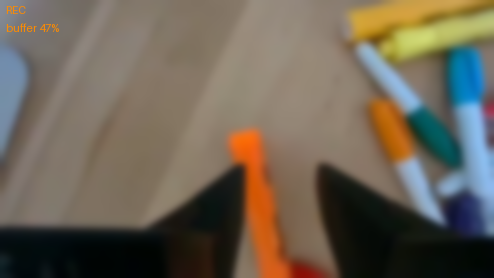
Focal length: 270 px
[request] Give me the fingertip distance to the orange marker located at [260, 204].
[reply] About 4.7 cm
